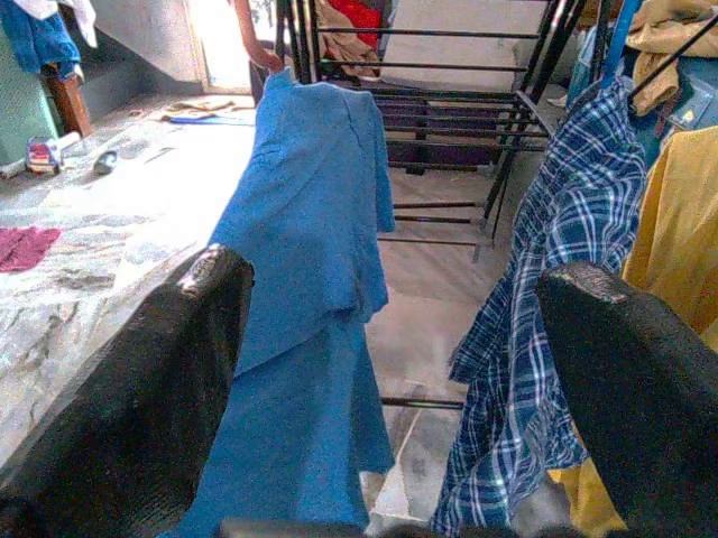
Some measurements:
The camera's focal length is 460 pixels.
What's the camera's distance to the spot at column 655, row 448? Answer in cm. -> 6.7 centimetres.
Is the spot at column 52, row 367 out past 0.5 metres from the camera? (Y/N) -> Y.
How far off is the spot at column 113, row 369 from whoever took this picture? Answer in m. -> 0.060 metres.
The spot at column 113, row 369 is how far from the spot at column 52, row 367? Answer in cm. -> 120.5 centimetres.
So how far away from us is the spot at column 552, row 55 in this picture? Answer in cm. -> 96.3 centimetres.
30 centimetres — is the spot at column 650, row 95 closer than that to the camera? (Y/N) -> N.
